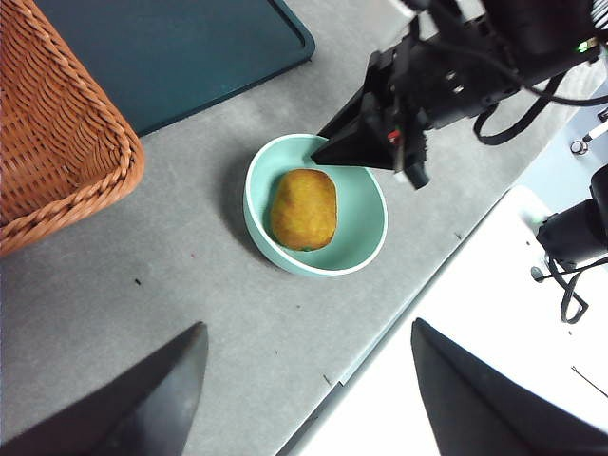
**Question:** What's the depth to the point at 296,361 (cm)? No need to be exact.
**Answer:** 33cm

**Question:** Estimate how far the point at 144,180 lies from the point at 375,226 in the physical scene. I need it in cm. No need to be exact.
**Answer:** 19cm

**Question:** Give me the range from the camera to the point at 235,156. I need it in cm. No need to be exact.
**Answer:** 38cm

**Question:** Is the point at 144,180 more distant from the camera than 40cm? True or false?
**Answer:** false

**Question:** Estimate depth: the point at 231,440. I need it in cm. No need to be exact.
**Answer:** 29cm

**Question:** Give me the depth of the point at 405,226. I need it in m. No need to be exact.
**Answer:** 0.43m

